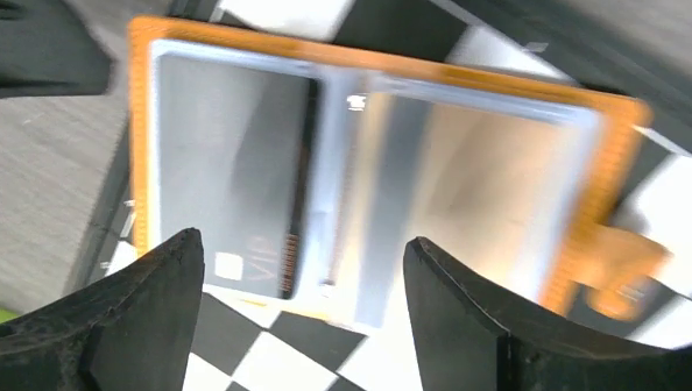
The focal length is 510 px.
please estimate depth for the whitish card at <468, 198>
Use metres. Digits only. 0.160
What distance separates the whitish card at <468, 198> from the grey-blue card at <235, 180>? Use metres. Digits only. 0.077
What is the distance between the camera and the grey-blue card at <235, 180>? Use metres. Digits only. 0.171
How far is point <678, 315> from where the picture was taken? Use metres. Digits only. 0.174
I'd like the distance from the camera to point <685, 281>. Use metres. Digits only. 0.168
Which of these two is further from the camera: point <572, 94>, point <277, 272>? point <277, 272>
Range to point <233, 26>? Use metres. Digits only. 0.161
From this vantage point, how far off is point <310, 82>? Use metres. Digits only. 0.153
